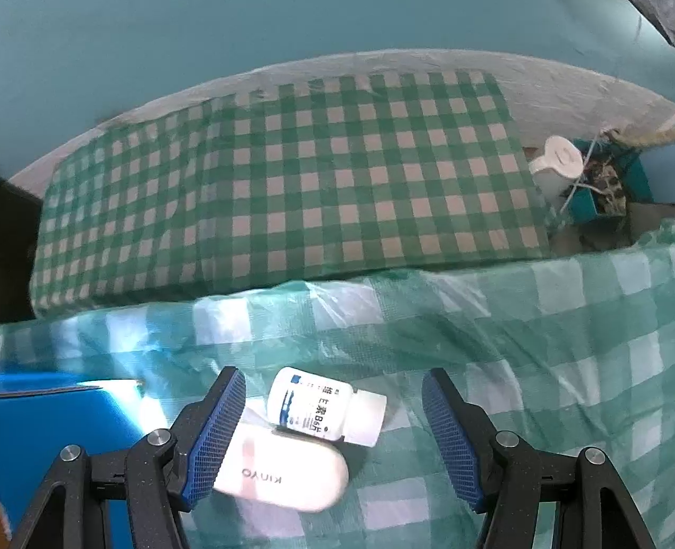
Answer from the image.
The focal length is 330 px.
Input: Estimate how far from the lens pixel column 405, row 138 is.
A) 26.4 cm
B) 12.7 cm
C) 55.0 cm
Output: C
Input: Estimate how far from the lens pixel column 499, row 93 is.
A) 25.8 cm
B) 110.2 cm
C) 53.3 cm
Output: C
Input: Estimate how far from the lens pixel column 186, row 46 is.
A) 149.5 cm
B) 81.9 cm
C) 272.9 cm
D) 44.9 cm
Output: D
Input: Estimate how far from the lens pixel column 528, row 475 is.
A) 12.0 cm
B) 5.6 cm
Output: B
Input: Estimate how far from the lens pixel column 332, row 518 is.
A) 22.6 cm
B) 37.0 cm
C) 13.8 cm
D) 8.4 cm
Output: C
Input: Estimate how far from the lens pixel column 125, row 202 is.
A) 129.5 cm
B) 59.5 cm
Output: B
